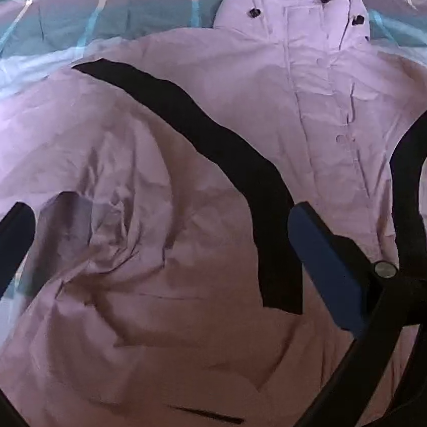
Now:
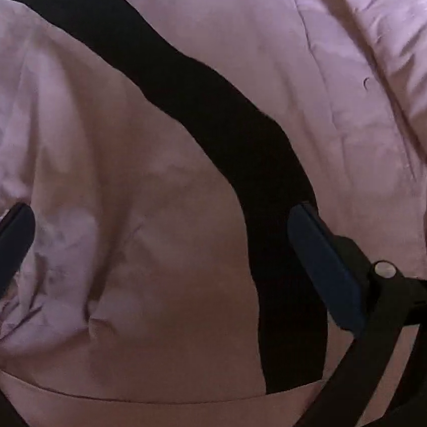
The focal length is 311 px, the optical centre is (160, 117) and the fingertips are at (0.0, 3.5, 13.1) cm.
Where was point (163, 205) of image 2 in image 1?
[205, 205]
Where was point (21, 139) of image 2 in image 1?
[127, 165]
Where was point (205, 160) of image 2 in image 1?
[230, 184]
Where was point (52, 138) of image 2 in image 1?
[145, 166]
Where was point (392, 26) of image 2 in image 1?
[360, 99]
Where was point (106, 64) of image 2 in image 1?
[172, 128]
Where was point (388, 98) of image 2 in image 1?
[353, 147]
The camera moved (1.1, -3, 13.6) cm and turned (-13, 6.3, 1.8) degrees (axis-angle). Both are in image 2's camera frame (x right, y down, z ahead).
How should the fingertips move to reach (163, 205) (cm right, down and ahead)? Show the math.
In image 1: (205, 205)
Lens distortion: small
Without the rotation = (205, 205) rotated by (13, -6.3, -1.8) degrees = (171, 131)
Disparity in y = 131 − 205 = -74 px
Pixels from centre = 131 − 117 = 14 px
Depth = (focal length × move down − pixels from centre × move ahead) ÷ disparity = (311 × (-3) − 14 × 13.6) ÷ (-74) = (-933 − 190.4) ÷ (-74) = -1123.4 ÷ (-74) = 15.2 cm
Right of the camera = (x − centre x) × depth ÷ focal length = (163 − 160) × 15.2 ÷ 311 = 0.1 cm
Down from the camera = (y − centre y) × depth ÷ focal length = (205 − 117) × 15.2 ÷ 311 = 4.3 cm
Offset = (right, down, depth) − fingertips = (0.1, 4.3, 15.2) − (0.0, 3.5, 13.1) = (0.1, 0.8, 2.1) cm
Between the fingers? no
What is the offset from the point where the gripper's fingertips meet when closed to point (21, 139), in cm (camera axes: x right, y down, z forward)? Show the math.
In image 1: (127, 165)
Lens distortion: too large to triangulate
Depth ≈ 15.2 cm
Right of the camera ≈ -7.3 cm
Down from the camera ≈ 1.2 cm
Offset = (right, down, depth) − fingertips = (-7.3, 1.2, 15.2) − (0.0, 3.5, 13.1) = (-7.3, -2.3, 2.1) cm
Between the fingers? no
